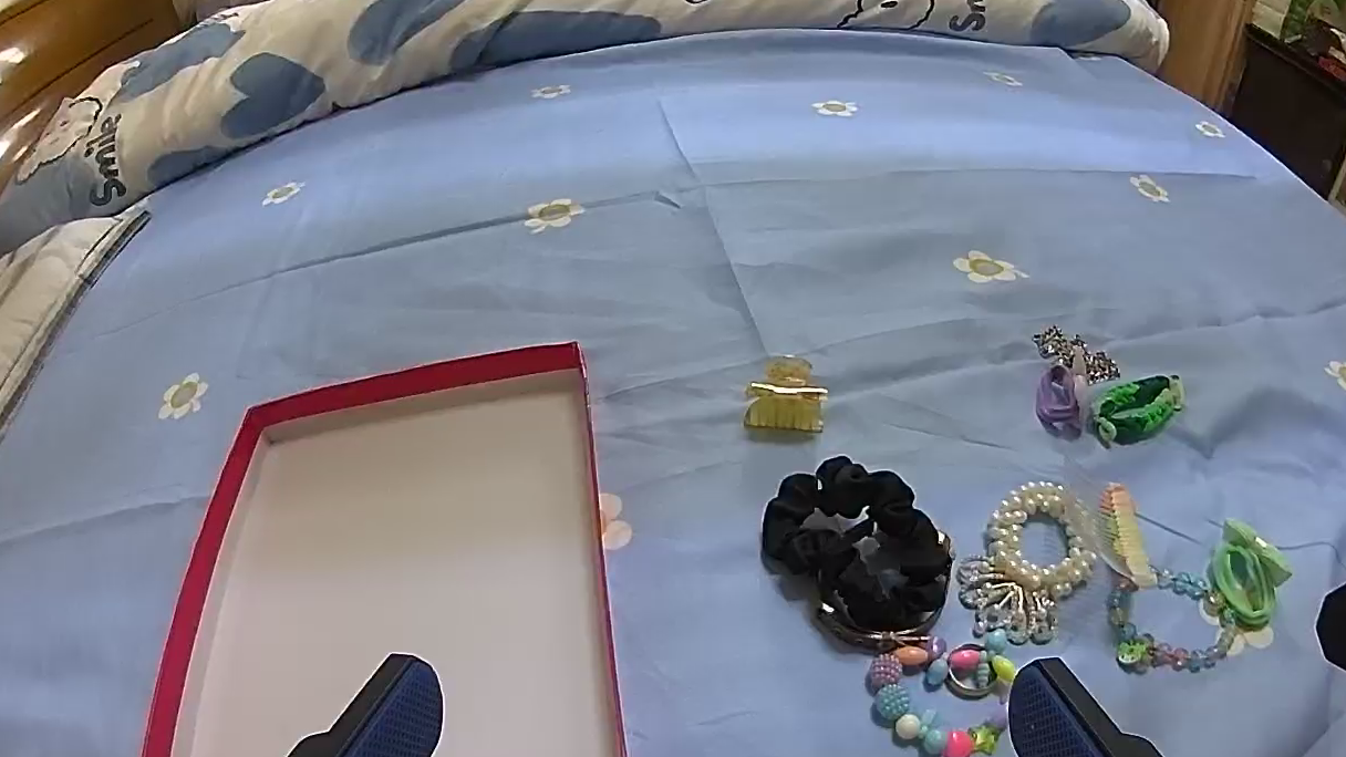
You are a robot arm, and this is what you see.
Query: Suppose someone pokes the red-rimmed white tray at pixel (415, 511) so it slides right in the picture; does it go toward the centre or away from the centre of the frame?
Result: toward the centre
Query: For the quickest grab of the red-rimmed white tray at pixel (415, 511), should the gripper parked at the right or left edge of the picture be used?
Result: left
